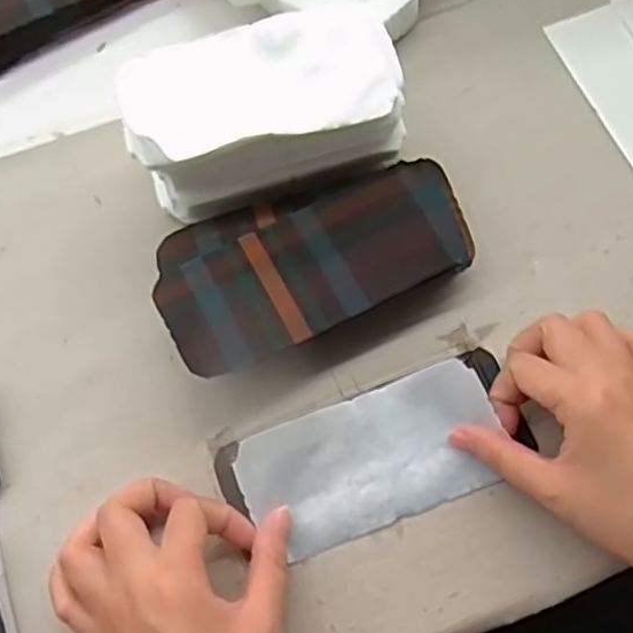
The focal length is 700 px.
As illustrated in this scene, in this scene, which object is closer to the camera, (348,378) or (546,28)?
(348,378)

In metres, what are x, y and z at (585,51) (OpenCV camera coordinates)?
(0.179, -0.177, 0.469)

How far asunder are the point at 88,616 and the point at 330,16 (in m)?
0.337

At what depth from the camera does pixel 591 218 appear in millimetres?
429

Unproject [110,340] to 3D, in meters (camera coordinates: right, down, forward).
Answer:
(-0.121, 0.014, 0.409)

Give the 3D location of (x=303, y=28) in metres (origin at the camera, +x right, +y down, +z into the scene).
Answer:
(-0.007, -0.159, 0.387)

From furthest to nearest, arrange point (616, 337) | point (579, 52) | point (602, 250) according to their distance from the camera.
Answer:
point (579, 52) → point (602, 250) → point (616, 337)

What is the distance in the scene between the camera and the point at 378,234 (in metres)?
0.397

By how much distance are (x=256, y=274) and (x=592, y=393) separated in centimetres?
18.1

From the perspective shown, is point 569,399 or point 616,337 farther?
point 616,337

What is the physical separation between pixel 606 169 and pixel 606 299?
0.291 feet

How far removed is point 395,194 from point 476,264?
6.5 centimetres

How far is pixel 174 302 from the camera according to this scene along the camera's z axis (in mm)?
380

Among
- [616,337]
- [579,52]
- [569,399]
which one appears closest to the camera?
[569,399]

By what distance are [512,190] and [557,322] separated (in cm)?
10.6

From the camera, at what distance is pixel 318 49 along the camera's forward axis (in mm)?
382

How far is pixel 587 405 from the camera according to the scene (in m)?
0.326

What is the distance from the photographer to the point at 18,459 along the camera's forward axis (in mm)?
386

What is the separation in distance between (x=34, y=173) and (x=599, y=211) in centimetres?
36.0

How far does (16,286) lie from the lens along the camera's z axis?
1.408 feet

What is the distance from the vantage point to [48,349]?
1.350ft

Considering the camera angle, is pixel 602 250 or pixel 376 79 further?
pixel 602 250

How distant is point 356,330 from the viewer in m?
0.411
